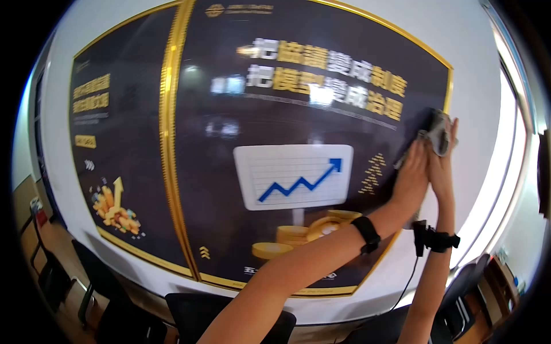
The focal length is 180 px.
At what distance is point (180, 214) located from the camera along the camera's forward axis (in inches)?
12.22

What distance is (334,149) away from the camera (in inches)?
10.21

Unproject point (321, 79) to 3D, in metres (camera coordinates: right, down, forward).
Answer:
(0.054, -0.130, 0.213)

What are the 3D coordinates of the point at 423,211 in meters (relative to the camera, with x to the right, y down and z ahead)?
(0.294, 0.076, 0.273)

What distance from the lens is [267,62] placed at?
205 mm

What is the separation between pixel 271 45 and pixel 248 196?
9.24 inches

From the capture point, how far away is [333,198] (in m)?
0.291

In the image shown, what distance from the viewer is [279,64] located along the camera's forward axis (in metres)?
0.205

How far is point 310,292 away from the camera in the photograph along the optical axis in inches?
16.81

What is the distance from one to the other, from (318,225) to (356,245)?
0.105m

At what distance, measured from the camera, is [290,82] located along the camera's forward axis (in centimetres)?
21.7

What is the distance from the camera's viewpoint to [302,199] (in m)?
0.293

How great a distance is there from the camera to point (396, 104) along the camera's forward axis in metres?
0.221

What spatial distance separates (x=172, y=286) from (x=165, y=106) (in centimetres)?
63.5

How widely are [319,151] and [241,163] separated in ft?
0.391

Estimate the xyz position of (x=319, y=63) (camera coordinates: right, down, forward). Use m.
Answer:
(0.052, -0.152, 0.203)

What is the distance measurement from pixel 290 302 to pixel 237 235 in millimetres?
576
